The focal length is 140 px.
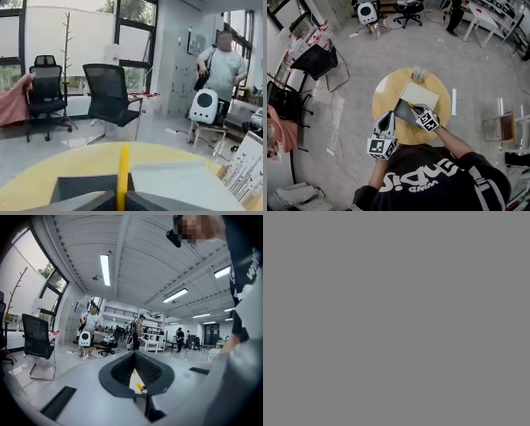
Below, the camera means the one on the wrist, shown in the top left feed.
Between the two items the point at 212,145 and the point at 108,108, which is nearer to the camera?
the point at 108,108

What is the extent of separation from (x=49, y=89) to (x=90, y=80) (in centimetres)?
110.8

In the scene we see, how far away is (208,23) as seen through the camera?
351.7 centimetres

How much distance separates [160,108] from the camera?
312.8cm

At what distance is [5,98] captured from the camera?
1293mm

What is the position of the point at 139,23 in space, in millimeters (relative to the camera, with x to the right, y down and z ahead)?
(199, -1811, 2990)

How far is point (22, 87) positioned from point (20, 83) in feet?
0.332

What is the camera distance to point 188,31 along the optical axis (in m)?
2.718

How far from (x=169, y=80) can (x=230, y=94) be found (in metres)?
1.252

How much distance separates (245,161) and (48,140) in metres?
2.058

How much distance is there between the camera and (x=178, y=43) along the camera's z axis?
8.763ft

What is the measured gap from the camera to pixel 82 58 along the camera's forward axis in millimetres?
2651

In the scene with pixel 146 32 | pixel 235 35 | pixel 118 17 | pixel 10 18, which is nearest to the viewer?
pixel 10 18

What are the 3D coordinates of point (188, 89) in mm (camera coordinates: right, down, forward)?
(1280, -361, 3130)

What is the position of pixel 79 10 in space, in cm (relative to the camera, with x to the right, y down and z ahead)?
(-93.3, -181.5, 238.7)

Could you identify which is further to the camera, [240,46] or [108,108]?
[240,46]

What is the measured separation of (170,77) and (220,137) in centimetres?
145.3

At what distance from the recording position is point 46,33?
2.212 m

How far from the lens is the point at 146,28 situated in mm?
3091

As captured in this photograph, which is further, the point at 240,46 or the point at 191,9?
the point at 240,46

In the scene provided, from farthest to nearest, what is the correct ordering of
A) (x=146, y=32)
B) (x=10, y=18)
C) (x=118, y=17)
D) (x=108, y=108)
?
(x=146, y=32) → (x=118, y=17) → (x=10, y=18) → (x=108, y=108)

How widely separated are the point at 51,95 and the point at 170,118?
2432 millimetres

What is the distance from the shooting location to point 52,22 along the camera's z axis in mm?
2209
